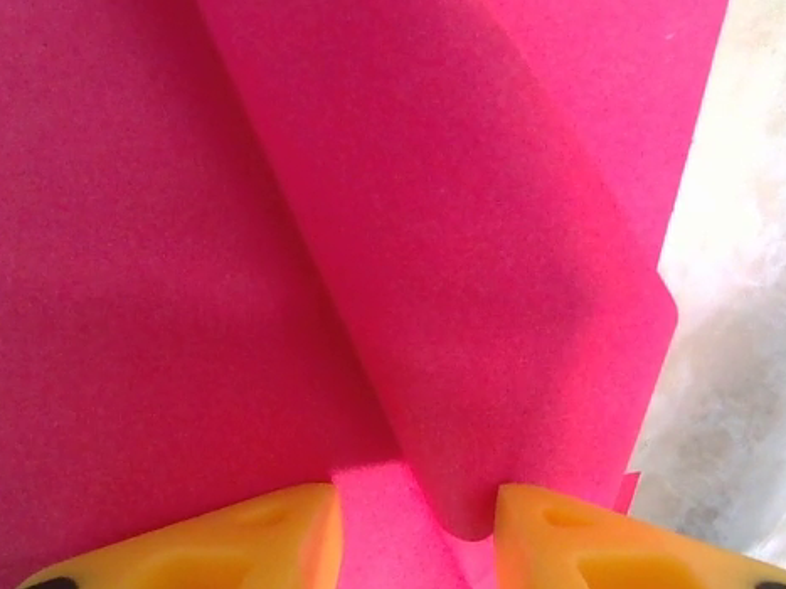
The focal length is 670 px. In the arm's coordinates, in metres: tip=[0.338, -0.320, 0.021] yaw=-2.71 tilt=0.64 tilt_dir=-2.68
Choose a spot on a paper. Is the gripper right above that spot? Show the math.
Paper: pixel (152, 325)
Spot straight below the gripper: (401, 500)
Error right in the picture ≈ -0.028 m
Error up in the picture ≈ 0.036 m
Picture right, in the arm's axes = (cos(yaw), sin(yaw)) = (cos(-2.71), sin(-2.71)) = (-0.908, -0.418)
Picture up, in the arm's axes = (-sin(yaw), cos(yaw)) = (0.418, -0.908)
Move = error right * picture right + error up * picture up = -0.028 * (-0.908, -0.418) + 0.036 * (0.418, -0.908) = (0.040, -0.021) m
Goal = tip + move = (0.338, -0.320) + (0.040, -0.021) = (0.378, -0.341) m
Length of the move = sqrt(0.040^2 + (-0.021)^2) = 0.045 m
Lined up (within 0.02 m)? 0.045 >= 0.02, so no
